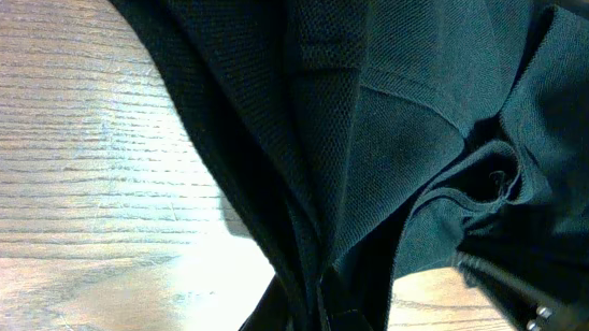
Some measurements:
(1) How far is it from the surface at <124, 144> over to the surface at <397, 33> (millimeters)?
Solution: 135
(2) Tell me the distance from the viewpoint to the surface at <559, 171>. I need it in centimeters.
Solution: 20.9
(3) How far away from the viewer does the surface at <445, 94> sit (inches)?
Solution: 6.7
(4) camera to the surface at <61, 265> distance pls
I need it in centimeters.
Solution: 18.7
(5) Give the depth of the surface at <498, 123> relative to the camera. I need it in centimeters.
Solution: 19.2
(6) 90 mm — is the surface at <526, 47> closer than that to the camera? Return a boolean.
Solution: false
